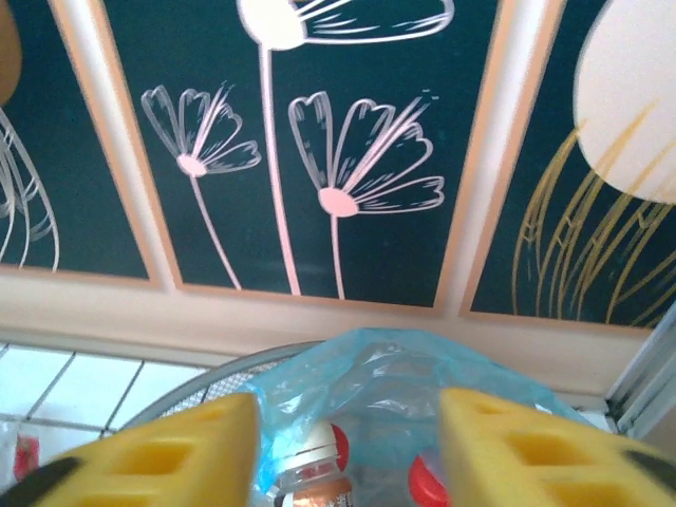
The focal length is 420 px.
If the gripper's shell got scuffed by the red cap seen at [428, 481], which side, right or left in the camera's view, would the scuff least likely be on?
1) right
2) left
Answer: 2) left
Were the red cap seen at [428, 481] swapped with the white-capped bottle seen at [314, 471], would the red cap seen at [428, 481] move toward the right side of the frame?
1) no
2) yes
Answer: 1) no
